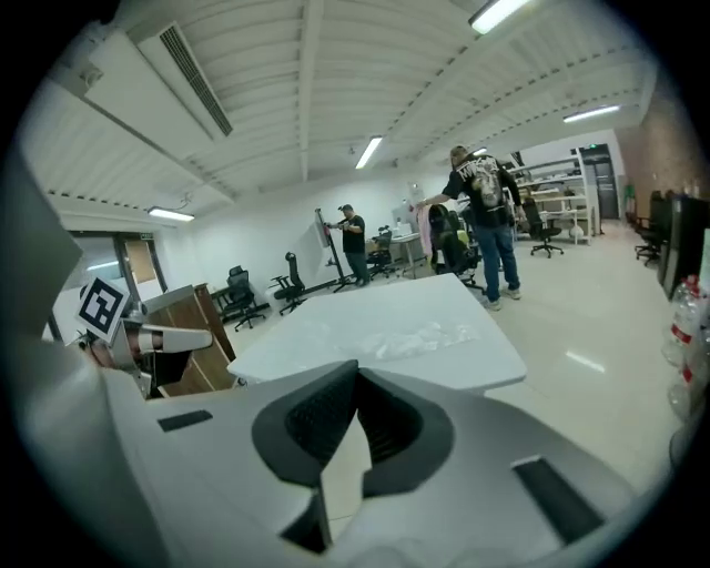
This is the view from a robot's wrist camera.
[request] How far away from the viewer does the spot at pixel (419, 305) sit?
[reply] 0.52 m
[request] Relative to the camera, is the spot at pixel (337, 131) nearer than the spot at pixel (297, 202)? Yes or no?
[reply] yes
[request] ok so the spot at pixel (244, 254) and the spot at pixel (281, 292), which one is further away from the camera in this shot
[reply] the spot at pixel (244, 254)
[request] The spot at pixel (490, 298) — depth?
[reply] 1.38 m
